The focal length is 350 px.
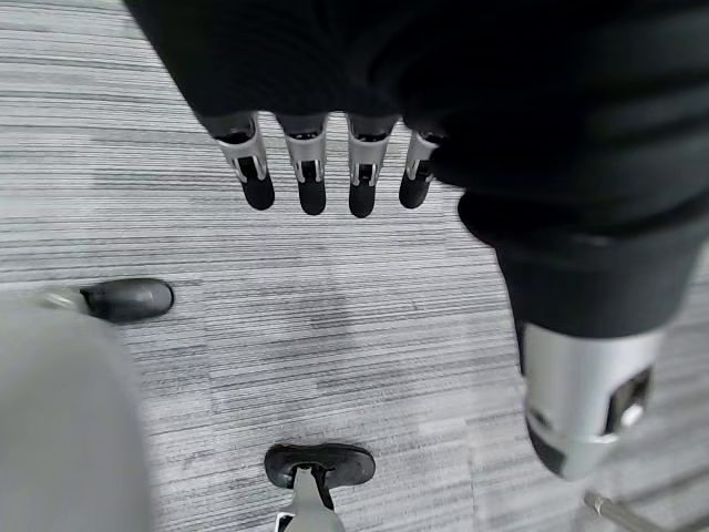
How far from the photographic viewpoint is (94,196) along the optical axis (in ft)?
1.705

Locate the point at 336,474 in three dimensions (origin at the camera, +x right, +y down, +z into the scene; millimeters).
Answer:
(-42, 314, 575)

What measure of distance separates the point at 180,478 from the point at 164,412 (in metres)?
0.106

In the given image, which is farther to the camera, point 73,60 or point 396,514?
point 396,514

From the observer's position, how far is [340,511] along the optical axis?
61.3cm

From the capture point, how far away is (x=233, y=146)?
0.125 m

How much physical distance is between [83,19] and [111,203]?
0.284m

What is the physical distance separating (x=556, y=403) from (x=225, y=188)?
1.934ft

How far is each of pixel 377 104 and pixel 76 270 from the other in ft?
1.999

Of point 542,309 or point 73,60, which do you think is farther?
point 73,60

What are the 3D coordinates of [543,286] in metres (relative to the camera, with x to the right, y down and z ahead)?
(0.037, 0.000, 0.070)

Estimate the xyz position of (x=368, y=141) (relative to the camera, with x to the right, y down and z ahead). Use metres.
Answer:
(0.002, -0.048, 0.115)

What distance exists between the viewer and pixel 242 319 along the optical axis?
574 mm

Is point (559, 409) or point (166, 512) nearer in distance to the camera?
point (559, 409)

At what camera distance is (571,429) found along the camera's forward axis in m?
0.089

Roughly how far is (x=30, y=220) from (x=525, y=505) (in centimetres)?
102.7

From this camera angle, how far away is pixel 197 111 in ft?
0.266

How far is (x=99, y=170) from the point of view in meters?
0.522

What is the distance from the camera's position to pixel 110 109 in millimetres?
527

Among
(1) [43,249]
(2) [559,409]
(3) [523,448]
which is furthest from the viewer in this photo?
(3) [523,448]

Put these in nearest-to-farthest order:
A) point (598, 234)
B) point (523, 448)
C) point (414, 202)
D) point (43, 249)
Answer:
point (598, 234), point (414, 202), point (43, 249), point (523, 448)

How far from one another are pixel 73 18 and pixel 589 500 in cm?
129.0

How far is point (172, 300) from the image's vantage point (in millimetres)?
538
